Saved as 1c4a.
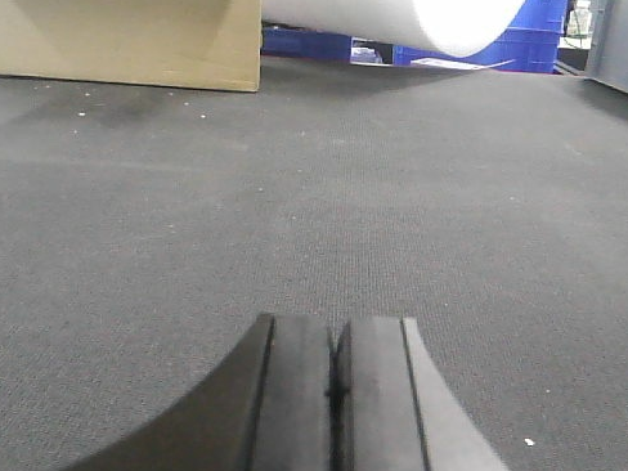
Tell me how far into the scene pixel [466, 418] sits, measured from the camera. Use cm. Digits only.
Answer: 8.8
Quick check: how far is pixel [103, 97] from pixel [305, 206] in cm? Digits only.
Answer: 45.6
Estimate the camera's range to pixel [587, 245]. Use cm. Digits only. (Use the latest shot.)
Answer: 51.7
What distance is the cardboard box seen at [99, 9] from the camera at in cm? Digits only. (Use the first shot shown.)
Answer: 91.0
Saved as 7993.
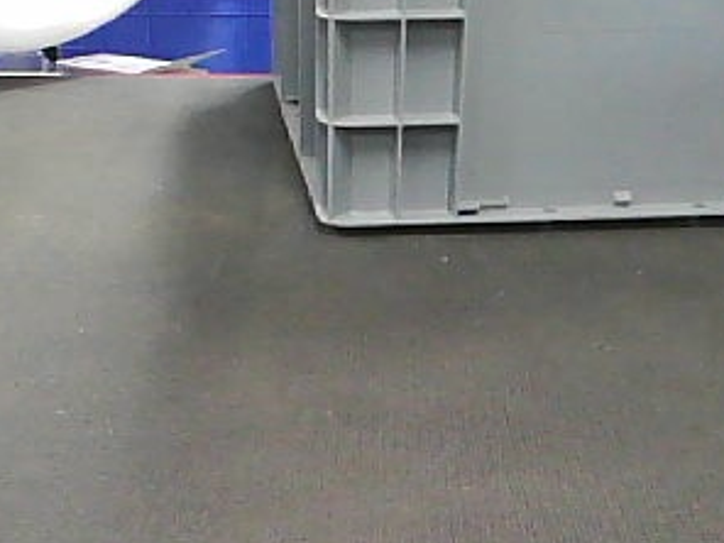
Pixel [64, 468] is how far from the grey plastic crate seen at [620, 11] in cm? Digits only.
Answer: 45.3
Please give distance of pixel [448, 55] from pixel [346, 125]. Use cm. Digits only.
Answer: 7.5
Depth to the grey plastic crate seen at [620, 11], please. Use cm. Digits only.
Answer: 75.2
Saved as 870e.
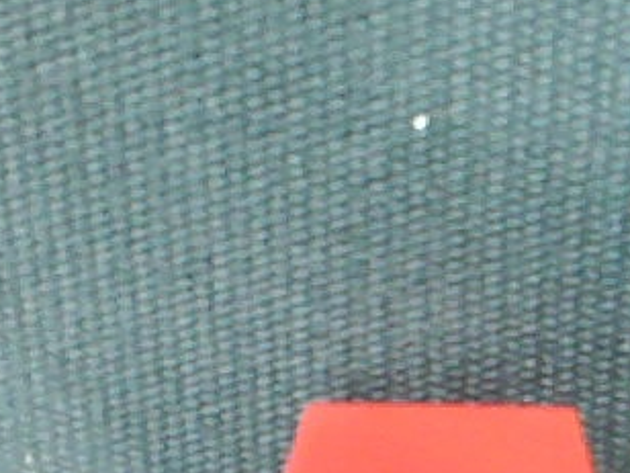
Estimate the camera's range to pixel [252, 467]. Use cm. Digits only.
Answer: 12.7
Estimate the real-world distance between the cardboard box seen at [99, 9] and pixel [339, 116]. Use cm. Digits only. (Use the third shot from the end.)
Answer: 37.8
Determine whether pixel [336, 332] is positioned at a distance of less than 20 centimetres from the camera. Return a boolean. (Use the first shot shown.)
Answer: False
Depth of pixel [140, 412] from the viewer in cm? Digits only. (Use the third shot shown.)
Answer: 12.7
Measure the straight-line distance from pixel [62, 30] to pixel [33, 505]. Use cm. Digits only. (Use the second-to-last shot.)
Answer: 88.7
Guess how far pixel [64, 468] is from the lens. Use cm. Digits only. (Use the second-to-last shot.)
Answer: 48.1
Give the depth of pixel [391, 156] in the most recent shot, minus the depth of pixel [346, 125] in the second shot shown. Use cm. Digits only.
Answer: -63.8
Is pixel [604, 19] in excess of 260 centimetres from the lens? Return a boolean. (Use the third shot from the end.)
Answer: False
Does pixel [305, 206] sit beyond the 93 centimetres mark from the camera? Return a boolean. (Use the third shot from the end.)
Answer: False
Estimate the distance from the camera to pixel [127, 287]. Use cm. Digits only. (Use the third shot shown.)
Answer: 12.2
